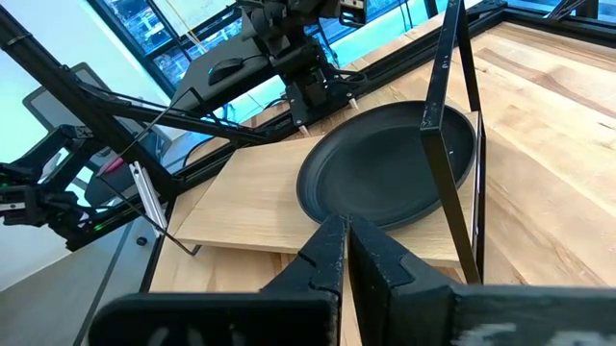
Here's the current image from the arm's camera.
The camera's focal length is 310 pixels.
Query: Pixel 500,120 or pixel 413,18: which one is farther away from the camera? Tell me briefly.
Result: Pixel 413,18 is the farther one.
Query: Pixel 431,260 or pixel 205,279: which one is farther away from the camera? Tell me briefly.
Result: Pixel 205,279 is the farther one.
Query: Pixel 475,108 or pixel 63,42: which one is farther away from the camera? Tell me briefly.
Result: Pixel 63,42 is the farther one.
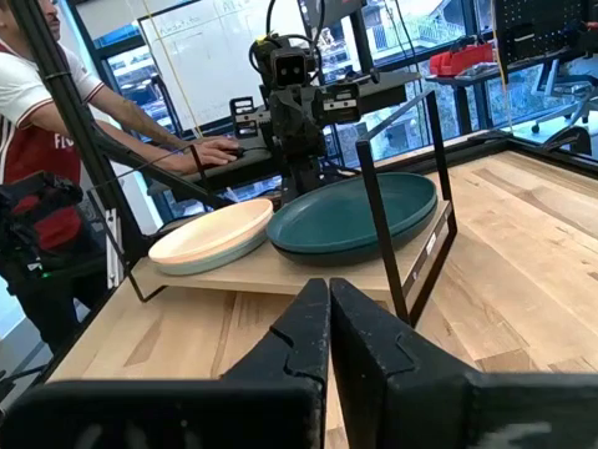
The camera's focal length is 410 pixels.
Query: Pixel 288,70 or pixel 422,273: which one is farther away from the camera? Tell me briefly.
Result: Pixel 288,70 is the farther one.
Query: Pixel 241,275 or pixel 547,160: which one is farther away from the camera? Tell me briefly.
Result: Pixel 547,160 is the farther one.
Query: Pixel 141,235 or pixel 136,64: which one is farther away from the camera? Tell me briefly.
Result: Pixel 136,64 is the farther one.
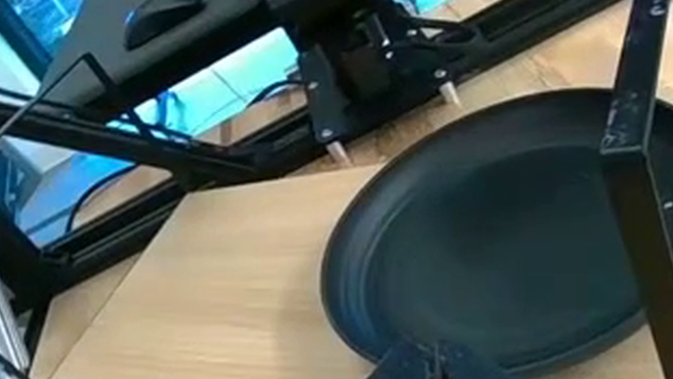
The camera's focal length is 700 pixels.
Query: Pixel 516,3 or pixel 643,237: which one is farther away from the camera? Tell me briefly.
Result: Pixel 516,3 is the farther one.
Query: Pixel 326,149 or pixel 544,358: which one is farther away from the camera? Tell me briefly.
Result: Pixel 326,149 is the farther one.
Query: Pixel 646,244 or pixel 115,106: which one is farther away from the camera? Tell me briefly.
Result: Pixel 115,106 is the farther one.
